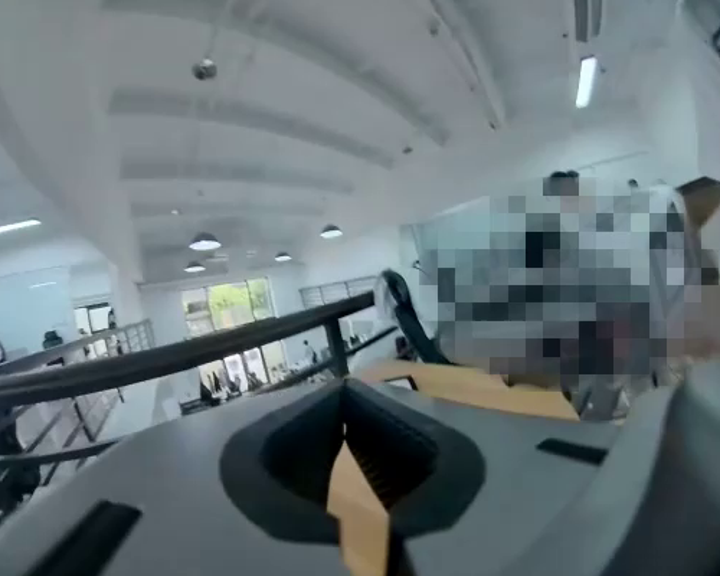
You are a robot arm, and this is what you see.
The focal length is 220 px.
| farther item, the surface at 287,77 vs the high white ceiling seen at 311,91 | The high white ceiling seen at 311,91 |
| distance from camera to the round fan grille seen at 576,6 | Not visible |
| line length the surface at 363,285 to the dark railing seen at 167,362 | 5.44 m |
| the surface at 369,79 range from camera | 2.11 m |
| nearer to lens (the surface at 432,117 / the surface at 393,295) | The surface at 393,295 |
